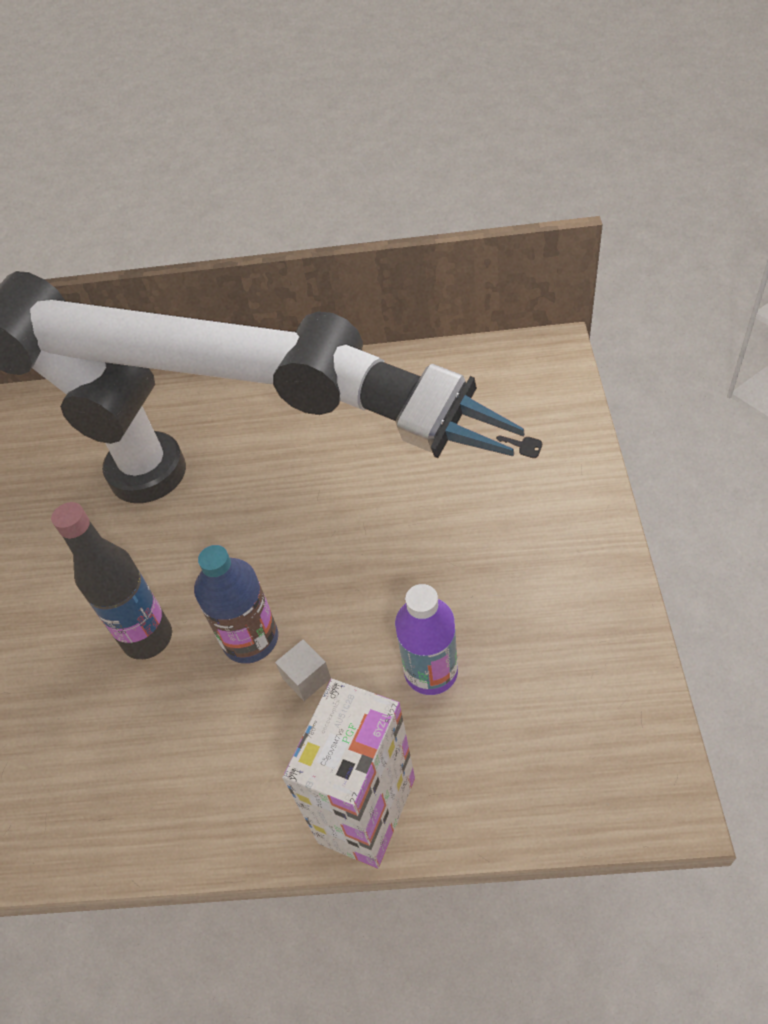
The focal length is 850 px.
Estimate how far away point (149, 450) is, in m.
1.071
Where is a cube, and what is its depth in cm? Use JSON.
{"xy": [303, 670], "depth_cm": 88.9}
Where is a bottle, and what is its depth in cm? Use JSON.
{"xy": [427, 641], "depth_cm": 81.4}
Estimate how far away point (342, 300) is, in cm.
118.2
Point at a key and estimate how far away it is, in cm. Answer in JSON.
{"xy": [524, 445], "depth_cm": 87.1}
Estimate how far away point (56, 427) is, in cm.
120.8
